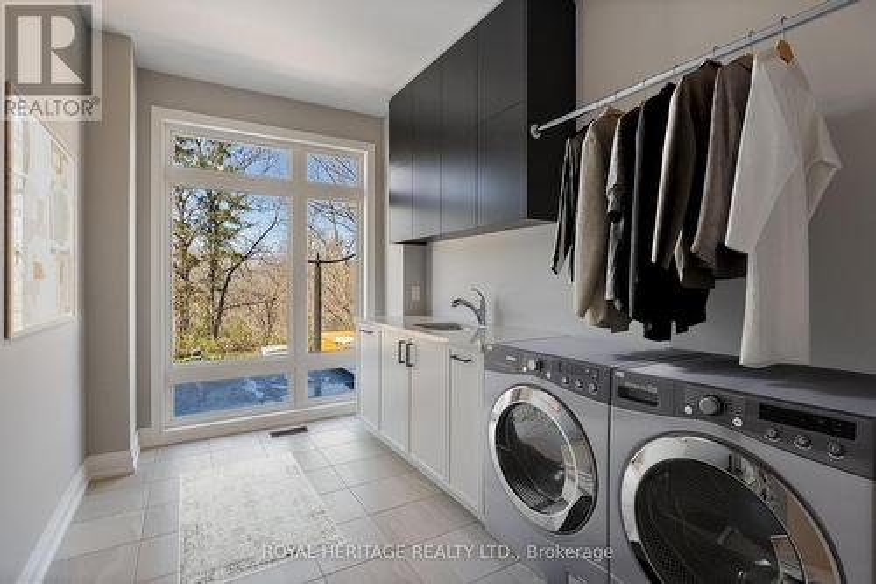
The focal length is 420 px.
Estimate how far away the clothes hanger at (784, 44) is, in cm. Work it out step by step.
Edges: (785, 16), (785, 62)
Real size ≈ 13.1 cm
Size in the image = 62 - 16 = 46 px
Depth = focal length · real size / size in the image = 420 · 13.1 / 46 = 119.6 cm
